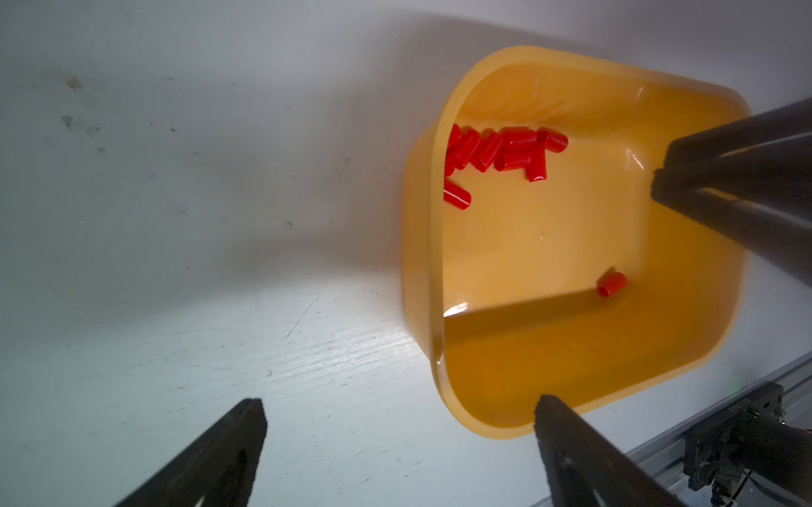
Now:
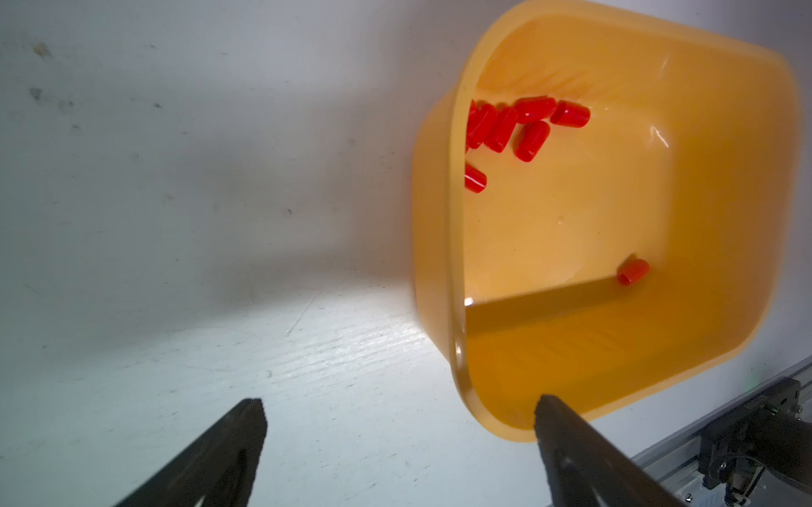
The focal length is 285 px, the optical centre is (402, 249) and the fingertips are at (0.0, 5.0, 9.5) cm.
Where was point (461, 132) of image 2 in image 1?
[441, 155]
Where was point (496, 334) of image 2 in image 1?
[480, 340]
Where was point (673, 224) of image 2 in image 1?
[648, 241]
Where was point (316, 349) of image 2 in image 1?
[313, 350]
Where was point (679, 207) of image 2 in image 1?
[654, 225]
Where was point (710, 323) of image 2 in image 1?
[681, 331]
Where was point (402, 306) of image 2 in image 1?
[392, 312]
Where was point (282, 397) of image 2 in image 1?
[281, 395]
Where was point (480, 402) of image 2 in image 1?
[459, 397]
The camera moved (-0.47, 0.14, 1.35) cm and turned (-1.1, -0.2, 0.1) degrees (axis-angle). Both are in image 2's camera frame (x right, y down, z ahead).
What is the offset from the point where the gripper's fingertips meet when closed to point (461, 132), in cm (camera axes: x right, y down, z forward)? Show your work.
In image 1: (441, 155)
Lens distortion: small
Corrected for the turn = (441, 155) rotated by (1.1, 0.2, -0.1) degrees = (442, 149)
Parallax in x = 442 − 461 = -19 px
Pixels from centre = 442 − 402 = 40 px
Depth = (focal length × move right − pixels from centre × move ahead) / parallax = (285 × (-0.47) − 40 × 1.35) / (-19) = (-133.95 − 54) / (-19) = -187.95 / (-19) = 9.9 cm
Right of the camera ≈ 2.1 cm
Down from the camera ≈ -3.8 cm
From the fingertips = (right, down, depth) − fingertips = (2.1, -3.8, 9.9) − (0.0, 5.0, 9.5) = (2.1, -8.8, 0.4) cm
Between the fingers? no
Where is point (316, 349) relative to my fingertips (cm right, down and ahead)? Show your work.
In image 1: (313, 350)
Lens distortion: small
Corrected for the turn = (313, 350) rotated by (1.1, 0.2, -0.1) degrees = (315, 344)
Parallax in y = 344 − 349 = -5 px, too small to triangulate
Depth ≈ 15.1 cm
Right of the camera ≈ -4.6 cm
Down from the camera ≈ 5.0 cm
From the fingertips = (right, down, depth) − fingertips = (-4.6, 5.0, 15.1) − (0.0, 5.0, 9.5) = (-4.6, 0.0, 5.6) cm
Between the fingers? no
